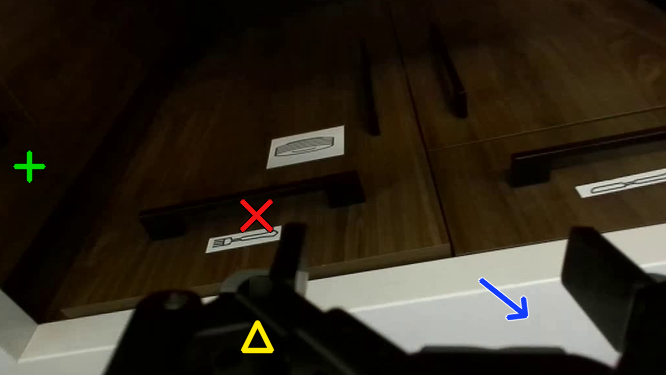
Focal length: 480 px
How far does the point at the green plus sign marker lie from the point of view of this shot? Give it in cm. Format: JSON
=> {"estimate_cm": 48.3}
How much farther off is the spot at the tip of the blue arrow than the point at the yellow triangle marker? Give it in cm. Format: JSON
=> {"estimate_cm": 24.9}
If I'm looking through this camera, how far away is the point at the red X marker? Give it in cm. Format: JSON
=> {"estimate_cm": 47.3}
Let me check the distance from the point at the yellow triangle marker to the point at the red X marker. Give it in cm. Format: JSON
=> {"estimate_cm": 36.7}
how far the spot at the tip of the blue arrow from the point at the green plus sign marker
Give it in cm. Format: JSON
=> {"estimate_cm": 48.0}
